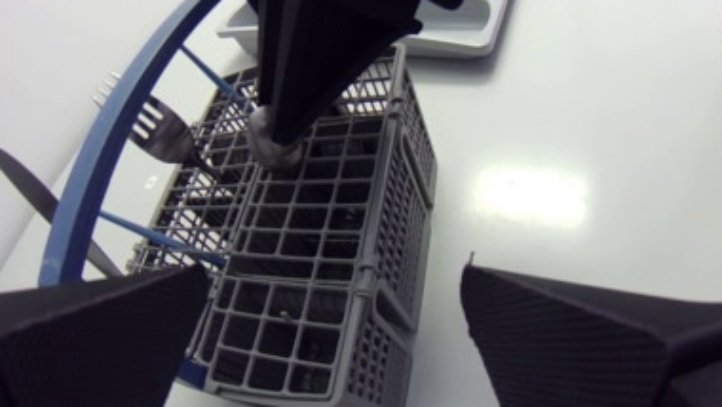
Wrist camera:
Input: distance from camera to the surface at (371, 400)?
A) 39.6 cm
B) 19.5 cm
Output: B) 19.5 cm
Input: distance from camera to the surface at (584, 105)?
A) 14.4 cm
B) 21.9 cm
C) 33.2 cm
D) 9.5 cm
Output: C) 33.2 cm
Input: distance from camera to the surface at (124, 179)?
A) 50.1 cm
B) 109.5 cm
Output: A) 50.1 cm
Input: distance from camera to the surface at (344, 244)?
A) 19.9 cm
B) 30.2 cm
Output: A) 19.9 cm
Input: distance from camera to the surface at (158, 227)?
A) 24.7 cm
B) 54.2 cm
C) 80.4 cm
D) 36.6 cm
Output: A) 24.7 cm
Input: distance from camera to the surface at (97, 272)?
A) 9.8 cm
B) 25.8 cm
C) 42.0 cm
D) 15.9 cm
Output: C) 42.0 cm
